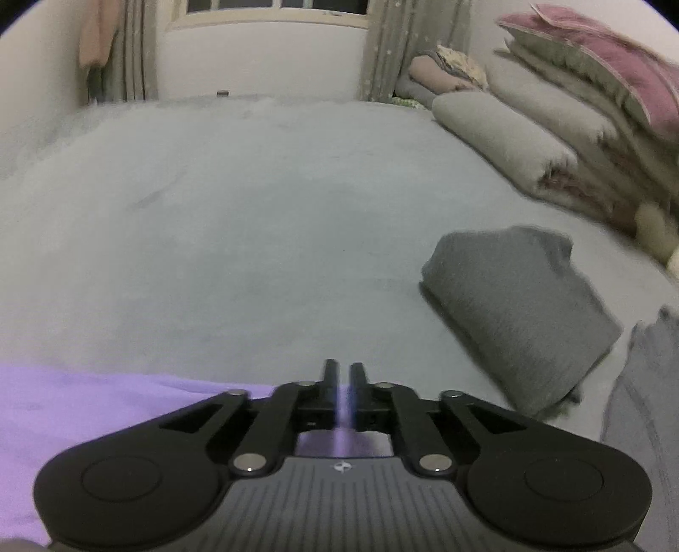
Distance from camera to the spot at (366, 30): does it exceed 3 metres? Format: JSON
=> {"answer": false}
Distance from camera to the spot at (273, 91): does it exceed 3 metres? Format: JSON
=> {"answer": false}
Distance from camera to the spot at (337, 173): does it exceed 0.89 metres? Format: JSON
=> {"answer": false}
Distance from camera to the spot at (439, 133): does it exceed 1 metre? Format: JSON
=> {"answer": false}
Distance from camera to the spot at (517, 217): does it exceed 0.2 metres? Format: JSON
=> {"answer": true}
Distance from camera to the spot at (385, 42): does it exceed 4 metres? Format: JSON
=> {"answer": false}
